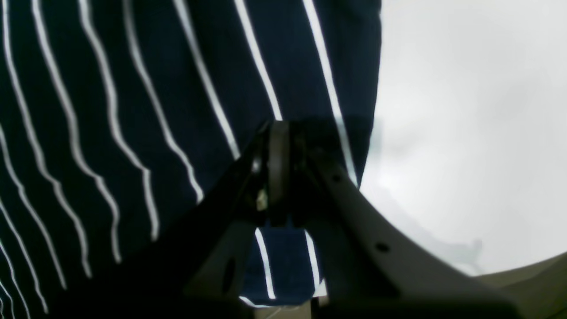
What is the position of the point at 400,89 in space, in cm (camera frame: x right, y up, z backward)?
(5.5, 3.3, -11.5)

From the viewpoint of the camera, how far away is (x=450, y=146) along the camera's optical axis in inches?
4.77

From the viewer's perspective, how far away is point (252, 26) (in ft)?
0.355

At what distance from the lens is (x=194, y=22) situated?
11.2cm

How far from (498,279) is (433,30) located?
14.7 centimetres

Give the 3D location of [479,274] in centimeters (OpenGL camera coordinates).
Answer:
(11.6, -6.8, -14.3)

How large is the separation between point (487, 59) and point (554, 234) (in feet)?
0.353

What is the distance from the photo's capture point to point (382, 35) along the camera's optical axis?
0.108m

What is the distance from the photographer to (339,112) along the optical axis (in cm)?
11.5

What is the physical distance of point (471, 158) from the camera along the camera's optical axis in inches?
4.81

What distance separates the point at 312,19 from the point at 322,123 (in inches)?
1.80

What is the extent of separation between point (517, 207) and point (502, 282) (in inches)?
1.98

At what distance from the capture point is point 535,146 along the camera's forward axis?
119 mm

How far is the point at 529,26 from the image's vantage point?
4.10 inches

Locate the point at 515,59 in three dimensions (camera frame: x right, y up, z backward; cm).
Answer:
(10.4, 4.5, -10.8)

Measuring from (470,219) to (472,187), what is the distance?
0.019 metres

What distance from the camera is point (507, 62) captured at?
0.109 meters

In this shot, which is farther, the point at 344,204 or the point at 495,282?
the point at 495,282

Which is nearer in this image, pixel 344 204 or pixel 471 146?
pixel 344 204

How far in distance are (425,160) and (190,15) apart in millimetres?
134
